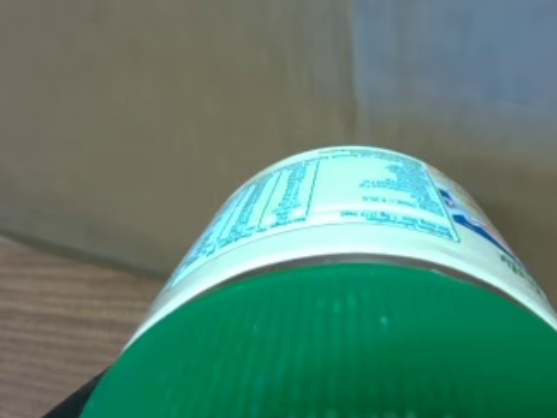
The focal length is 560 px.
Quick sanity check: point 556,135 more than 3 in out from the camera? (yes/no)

Yes.

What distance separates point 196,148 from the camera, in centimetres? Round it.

25 cm.

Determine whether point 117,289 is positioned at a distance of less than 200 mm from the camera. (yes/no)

No.

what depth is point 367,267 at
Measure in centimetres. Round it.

7 cm.

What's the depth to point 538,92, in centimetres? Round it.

16 cm.

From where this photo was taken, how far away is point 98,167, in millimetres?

290 mm.

